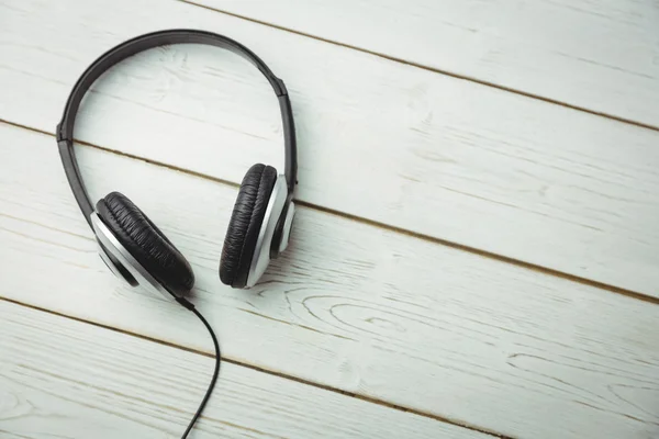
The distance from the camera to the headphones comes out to 46 centimeters.
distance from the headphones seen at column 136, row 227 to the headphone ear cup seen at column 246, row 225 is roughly 7 centimeters
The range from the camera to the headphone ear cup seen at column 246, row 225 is 46 centimeters.
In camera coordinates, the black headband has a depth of 54 centimeters.
